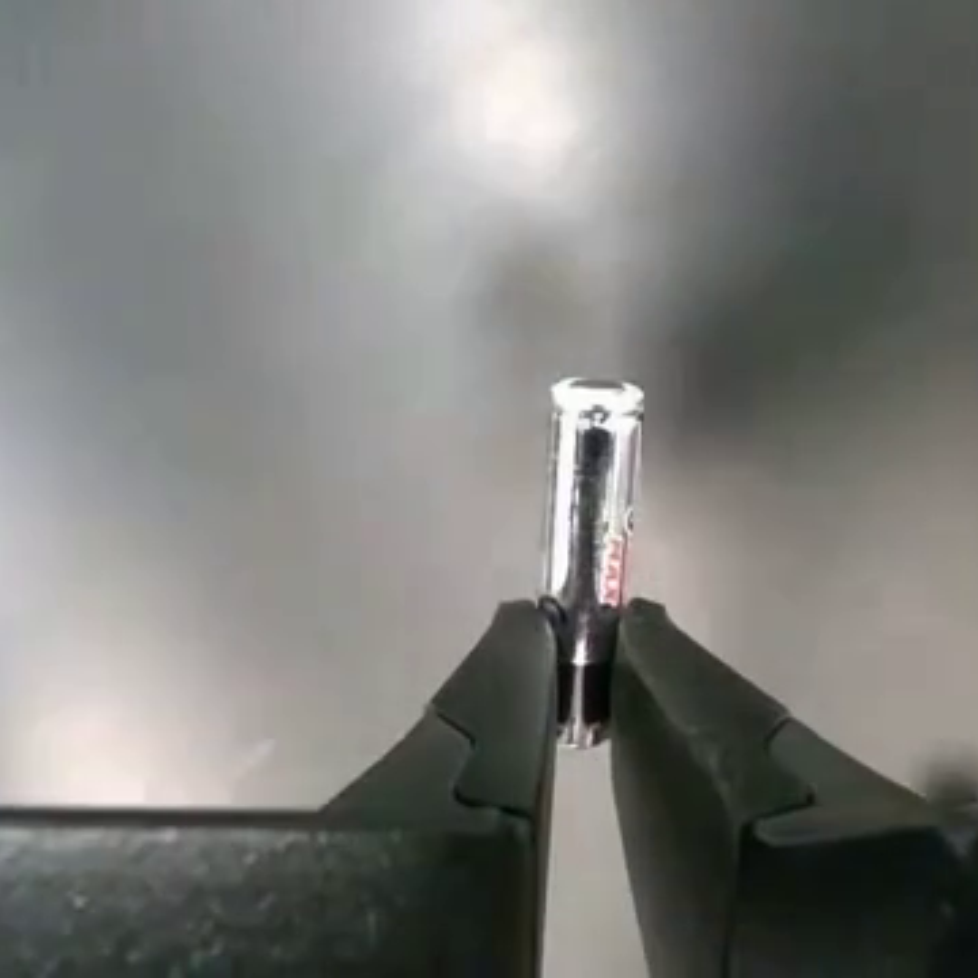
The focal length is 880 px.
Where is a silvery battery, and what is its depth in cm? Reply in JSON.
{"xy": [590, 539], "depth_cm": 10.0}
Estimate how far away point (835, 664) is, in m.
0.147
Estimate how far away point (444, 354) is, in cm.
14.8
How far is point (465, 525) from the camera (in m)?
0.156
